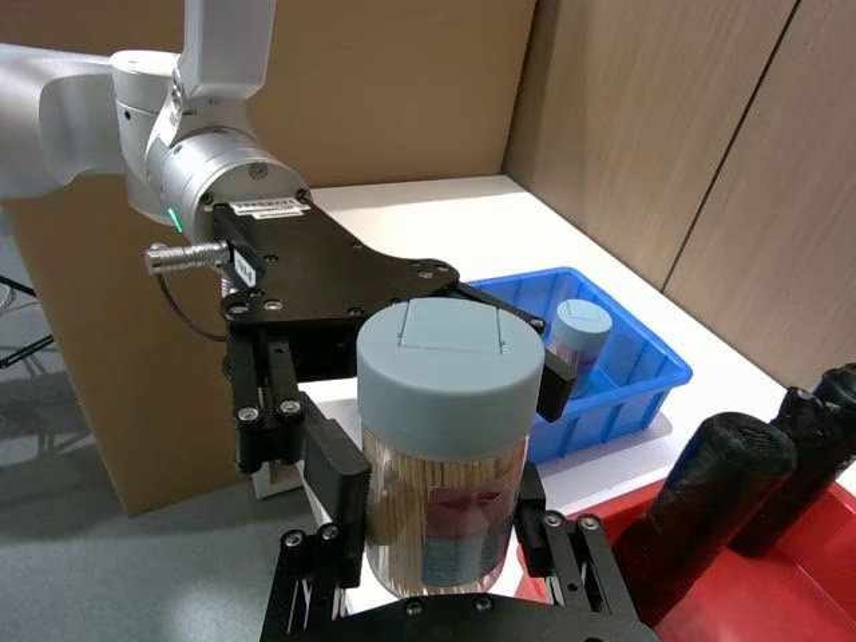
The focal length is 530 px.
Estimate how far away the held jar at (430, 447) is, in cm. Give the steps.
Real size ≈ 3.6 cm
Endpoints: (363, 447), (527, 447)
Size in the image = 527 − 363 = 164 px
Distance from the camera = focal length × real size / size in the image = 530 × 3.6 / 164 = 11.6 cm
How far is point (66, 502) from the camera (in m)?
1.03
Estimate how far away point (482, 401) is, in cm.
10.1
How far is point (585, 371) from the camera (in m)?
0.47
